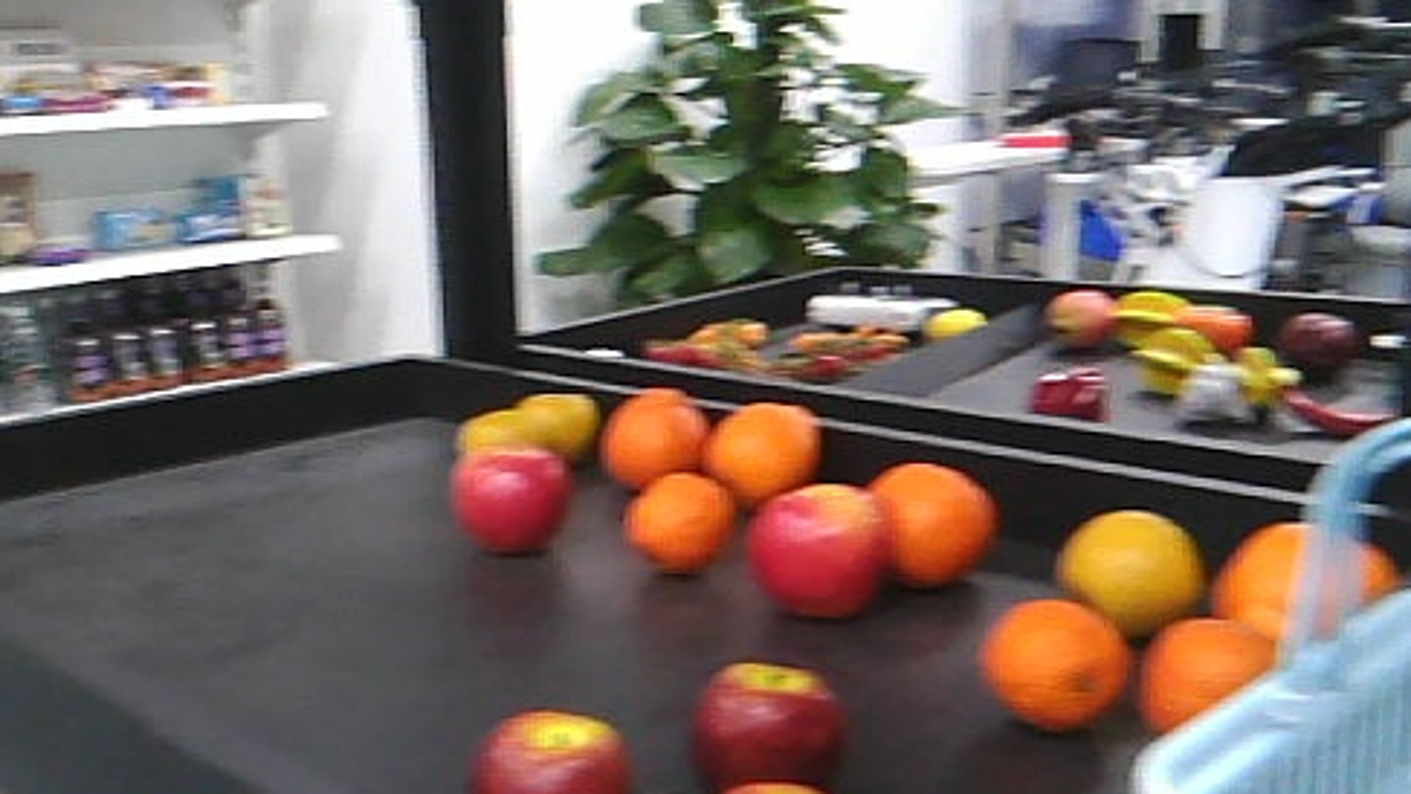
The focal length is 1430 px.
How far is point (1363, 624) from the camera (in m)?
0.538
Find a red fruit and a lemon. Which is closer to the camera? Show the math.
Red fruit: pixel (769, 723), depth ≈ 68.6 cm
Lemon: pixel (1128, 563), depth ≈ 90.4 cm
Compare the depths: 68.6 < 90.4
Closer to the camera: red fruit
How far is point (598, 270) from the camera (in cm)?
322.1
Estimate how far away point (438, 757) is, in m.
0.815
